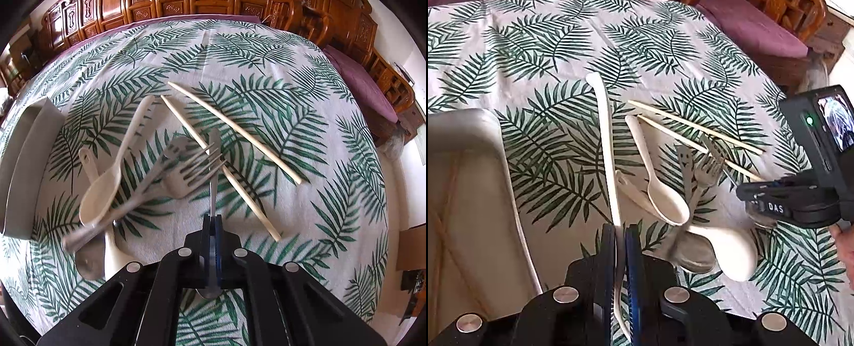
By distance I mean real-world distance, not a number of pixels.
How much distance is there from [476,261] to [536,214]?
0.070 metres

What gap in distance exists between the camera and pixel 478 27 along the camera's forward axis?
1.372 ft

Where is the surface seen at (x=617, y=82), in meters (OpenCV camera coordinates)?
(-0.031, -0.123, 0.411)

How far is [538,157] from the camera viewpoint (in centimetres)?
30.2

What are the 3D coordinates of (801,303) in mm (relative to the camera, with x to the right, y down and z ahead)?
(172, 140, 280)

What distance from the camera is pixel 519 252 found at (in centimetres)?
23.8

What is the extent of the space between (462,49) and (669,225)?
37.6cm

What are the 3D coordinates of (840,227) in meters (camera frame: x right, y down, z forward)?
(0.161, 0.045, 0.212)

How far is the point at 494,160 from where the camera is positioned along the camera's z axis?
0.918ft

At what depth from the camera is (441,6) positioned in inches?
17.08

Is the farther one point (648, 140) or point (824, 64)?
point (824, 64)

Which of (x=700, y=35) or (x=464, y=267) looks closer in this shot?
(x=464, y=267)

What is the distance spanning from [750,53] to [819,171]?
882 mm

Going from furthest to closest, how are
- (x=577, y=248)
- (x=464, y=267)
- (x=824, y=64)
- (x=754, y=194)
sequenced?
1. (x=824, y=64)
2. (x=754, y=194)
3. (x=577, y=248)
4. (x=464, y=267)

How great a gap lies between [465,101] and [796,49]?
1.172m

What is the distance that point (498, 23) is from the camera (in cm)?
43.8

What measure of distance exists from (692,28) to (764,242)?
479 mm

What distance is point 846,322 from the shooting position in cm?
27.6

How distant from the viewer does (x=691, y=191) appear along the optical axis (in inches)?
13.04

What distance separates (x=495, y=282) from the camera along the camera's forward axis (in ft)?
0.713

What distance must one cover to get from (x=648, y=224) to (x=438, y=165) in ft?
0.696

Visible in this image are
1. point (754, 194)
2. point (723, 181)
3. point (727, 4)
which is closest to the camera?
point (754, 194)
